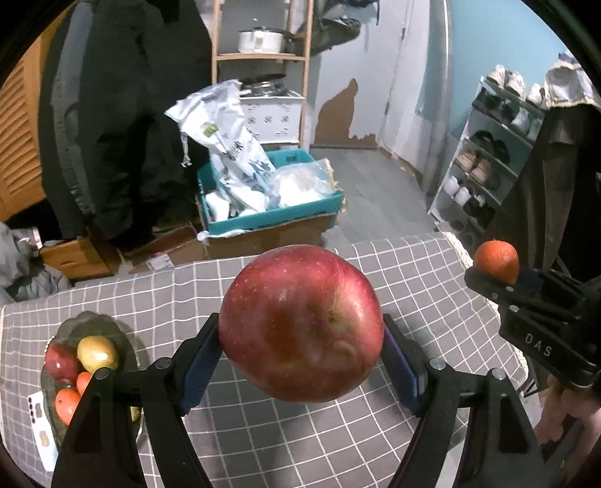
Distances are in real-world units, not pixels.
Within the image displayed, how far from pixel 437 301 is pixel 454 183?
92.4 centimetres

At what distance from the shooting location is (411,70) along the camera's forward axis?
121.8cm

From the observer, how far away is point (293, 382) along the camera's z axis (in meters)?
0.071

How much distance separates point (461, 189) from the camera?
972 millimetres

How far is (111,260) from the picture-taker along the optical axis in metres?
0.689

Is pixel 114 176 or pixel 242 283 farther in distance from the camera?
pixel 114 176

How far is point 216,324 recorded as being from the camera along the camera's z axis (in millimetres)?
97

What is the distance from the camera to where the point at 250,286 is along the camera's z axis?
0.273 ft

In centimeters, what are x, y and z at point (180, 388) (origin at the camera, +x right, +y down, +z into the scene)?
(-4.0, 4.8, 6.0)

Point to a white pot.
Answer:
(261, 39)

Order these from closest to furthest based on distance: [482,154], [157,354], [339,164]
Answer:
[157,354] < [482,154] < [339,164]

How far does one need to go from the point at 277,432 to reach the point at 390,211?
3.887 feet

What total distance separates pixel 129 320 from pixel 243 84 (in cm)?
79.4

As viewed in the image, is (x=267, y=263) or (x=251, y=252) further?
(x=251, y=252)

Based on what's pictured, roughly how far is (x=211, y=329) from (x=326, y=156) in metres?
1.659

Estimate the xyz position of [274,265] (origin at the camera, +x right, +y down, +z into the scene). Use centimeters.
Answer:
(-1.0, 0.8, 8.7)

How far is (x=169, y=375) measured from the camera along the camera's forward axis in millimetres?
64

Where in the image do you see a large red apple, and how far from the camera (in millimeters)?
(300, 323), 75 millimeters

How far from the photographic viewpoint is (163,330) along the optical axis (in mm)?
278
